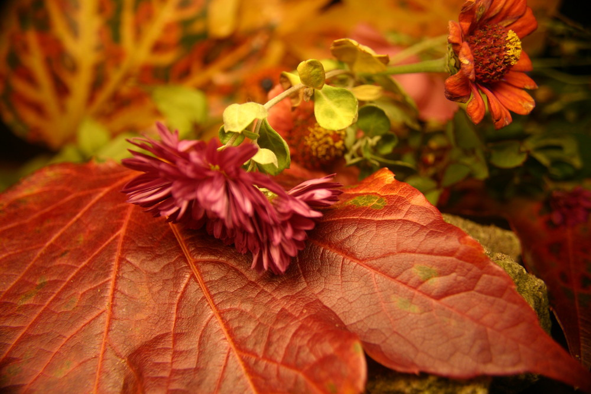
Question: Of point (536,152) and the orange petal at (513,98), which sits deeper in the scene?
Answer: Point (536,152).

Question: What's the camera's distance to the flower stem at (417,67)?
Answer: Approximately 145 mm.

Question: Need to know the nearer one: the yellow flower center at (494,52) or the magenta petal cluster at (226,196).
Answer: The magenta petal cluster.

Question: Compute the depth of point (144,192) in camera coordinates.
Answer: Approximately 115 mm.

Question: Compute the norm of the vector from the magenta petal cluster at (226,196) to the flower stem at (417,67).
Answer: Approximately 71 mm.

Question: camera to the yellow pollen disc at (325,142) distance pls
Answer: Approximately 147 mm.

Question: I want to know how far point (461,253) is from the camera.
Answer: Approximately 113 mm.

